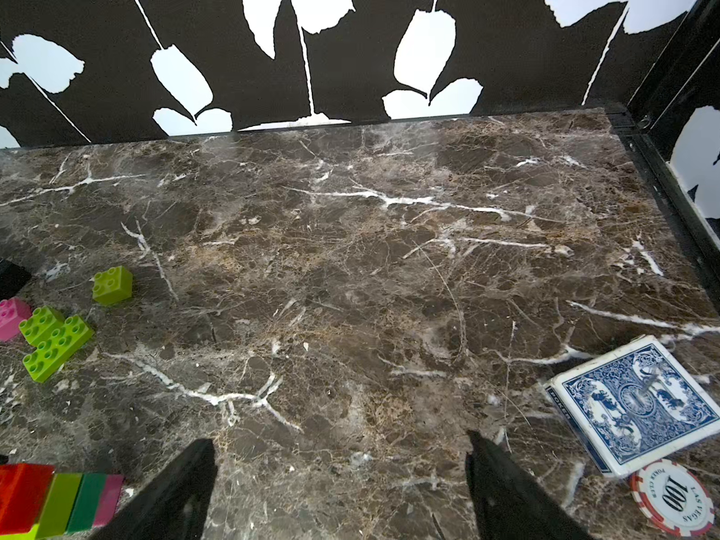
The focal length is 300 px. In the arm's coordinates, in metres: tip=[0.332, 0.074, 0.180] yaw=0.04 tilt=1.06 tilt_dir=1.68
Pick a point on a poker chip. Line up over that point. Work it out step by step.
Poker chip: pixel (672, 497)
Spot straight below the gripper: (368, 477)
Offset right in the image ~ 0.205 m
Offset up in the image ~ -0.011 m
Image right, in the arm's axes = (cos(yaw), sin(yaw)) = (cos(0.04), sin(0.04)) = (0.999, 0.040)
Image up, in the arm's axes = (-sin(yaw), cos(yaw)) = (-0.040, 0.999)
Move = offset right * image right + offset up * image up = 0.205 * (0.999, 0.040) + (-0.011) * (-0.040, 0.999) = (0.205, -0.003) m
New position = tip + move = (0.332, 0.074) + (0.205, -0.003) = (0.537, 0.071) m
Distance to move = sqrt(0.205**2 + (-0.003)**2) = 0.205 m
Lined up to begin with (within 0.02 m)? 0.205 >= 0.02, so no
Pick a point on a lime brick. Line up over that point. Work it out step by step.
Lime brick: pixel (113, 284)
Spot straight below the gripper: (368, 477)
Offset right in the image ~ -0.274 m
Offset up in the image ~ 0.170 m
Image right, in the arm's axes = (cos(yaw), sin(yaw)) = (cos(0.04), sin(0.04)) = (0.999, 0.040)
Image up, in the arm's axes = (-sin(yaw), cos(yaw)) = (-0.040, 0.999)
Move = offset right * image right + offset up * image up = -0.274 * (0.999, 0.040) + 0.170 * (-0.040, 0.999) = (-0.281, 0.159) m
New position = tip + move = (0.332, 0.074) + (-0.281, 0.159) = (0.051, 0.233) m
Distance to move = sqrt((-0.281)**2 + 0.159**2) = 0.323 m
Lined up to begin with (within 0.02 m)? 0.323 >= 0.02, so no
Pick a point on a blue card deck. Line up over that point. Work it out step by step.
Blue card deck: pixel (637, 406)
Spot straight below the gripper: (368, 477)
Offset right in the image ~ 0.200 m
Offset up in the image ~ 0.041 m
Image right, in the arm's axes = (cos(yaw), sin(yaw)) = (cos(0.04), sin(0.04)) = (0.999, 0.040)
Image up, in the arm's axes = (-sin(yaw), cos(yaw)) = (-0.040, 0.999)
Move = offset right * image right + offset up * image up = 0.200 * (0.999, 0.040) + 0.041 * (-0.040, 0.999) = (0.198, 0.049) m
New position = tip + move = (0.332, 0.074) + (0.198, 0.049) = (0.530, 0.123) m
Distance to move = sqrt(0.198**2 + 0.049**2) = 0.204 m
Lined up to begin with (within 0.02 m)? 0.204 >= 0.02, so no
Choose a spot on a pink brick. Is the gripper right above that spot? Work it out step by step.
Pink brick: pixel (6, 317)
Spot straight below the gripper: (368, 477)
Offset right in the image ~ -0.391 m
Offset up in the image ~ 0.139 m
Image right, in the arm's axes = (cos(yaw), sin(yaw)) = (cos(0.04), sin(0.04)) = (0.999, 0.040)
Image up, in the arm's axes = (-sin(yaw), cos(yaw)) = (-0.040, 0.999)
Move = offset right * image right + offset up * image up = -0.391 * (0.999, 0.040) + 0.139 * (-0.040, 0.999) = (-0.396, 0.123) m
New position = tip + move = (0.332, 0.074) + (-0.396, 0.123) = (-0.064, 0.197) m
Distance to move = sqrt((-0.396)**2 + 0.123**2) = 0.415 m
Lined up (within 0.02 m)? 0.415 >= 0.02, so no
